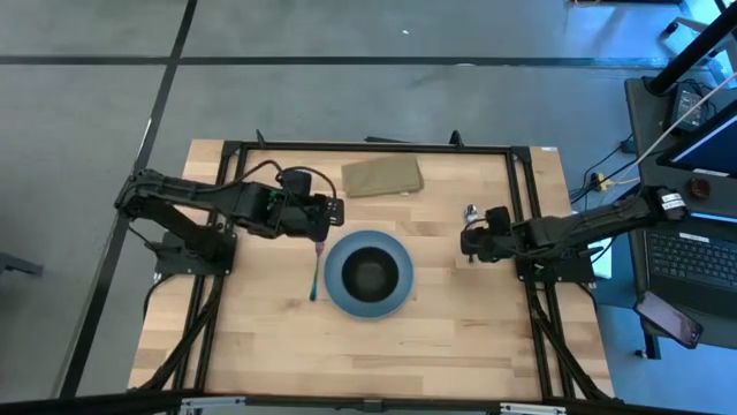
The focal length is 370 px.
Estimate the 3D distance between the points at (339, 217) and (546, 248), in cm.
45.8
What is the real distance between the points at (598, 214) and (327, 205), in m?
0.555
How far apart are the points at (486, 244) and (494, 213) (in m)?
0.116
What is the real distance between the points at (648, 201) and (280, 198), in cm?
75.2
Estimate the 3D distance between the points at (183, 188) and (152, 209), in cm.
14.2
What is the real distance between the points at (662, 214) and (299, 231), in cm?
72.4
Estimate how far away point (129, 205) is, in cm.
65.2
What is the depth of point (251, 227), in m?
0.622
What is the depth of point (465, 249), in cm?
93.5
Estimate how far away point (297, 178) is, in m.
0.723
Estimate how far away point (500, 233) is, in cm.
90.4
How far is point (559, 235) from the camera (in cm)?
77.7
